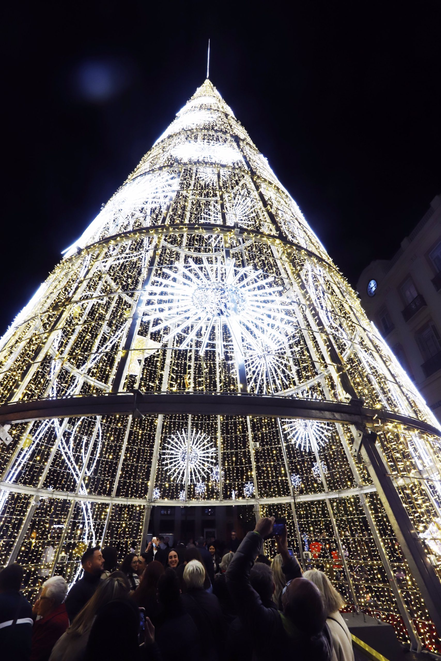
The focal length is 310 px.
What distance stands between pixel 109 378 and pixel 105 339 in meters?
1.52

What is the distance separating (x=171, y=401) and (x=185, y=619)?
278 cm

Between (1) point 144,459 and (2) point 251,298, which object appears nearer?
(2) point 251,298

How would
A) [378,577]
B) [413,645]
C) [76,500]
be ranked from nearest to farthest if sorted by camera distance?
[413,645]
[378,577]
[76,500]

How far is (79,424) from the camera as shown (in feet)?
33.1

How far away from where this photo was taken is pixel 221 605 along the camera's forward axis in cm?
351

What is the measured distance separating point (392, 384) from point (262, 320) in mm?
4528

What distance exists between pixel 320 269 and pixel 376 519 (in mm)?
7134

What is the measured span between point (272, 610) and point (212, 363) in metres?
11.8

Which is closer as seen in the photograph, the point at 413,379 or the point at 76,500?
the point at 76,500

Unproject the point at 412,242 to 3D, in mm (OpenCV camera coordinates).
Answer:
(10702, -4940, 17172)

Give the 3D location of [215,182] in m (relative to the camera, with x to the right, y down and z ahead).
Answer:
(-0.17, -4.96, 10.31)

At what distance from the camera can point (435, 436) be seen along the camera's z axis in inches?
223

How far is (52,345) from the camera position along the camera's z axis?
765cm

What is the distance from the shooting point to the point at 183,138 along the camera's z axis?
36.2 feet

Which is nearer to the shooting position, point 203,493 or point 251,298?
point 251,298

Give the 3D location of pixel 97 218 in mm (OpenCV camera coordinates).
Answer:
(-3441, -3128, 8570)

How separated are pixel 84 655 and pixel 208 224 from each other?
6.59 metres

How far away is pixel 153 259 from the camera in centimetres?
706

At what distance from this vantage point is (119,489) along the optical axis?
963 centimetres

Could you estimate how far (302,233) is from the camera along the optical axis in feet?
28.1

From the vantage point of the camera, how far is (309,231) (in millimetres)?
8875

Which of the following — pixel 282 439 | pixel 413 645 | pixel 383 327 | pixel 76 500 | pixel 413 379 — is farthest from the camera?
pixel 383 327
